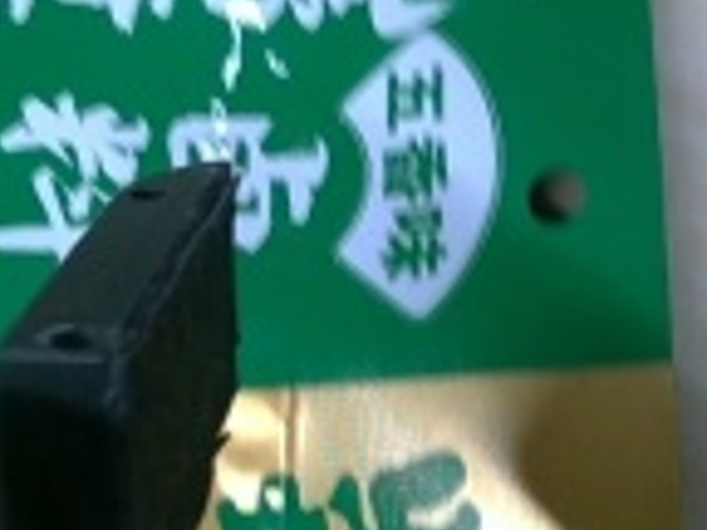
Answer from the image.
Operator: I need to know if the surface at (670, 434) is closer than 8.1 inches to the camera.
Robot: yes
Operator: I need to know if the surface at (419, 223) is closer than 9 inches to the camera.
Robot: yes
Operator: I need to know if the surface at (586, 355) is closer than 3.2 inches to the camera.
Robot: no
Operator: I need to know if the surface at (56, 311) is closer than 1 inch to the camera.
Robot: no
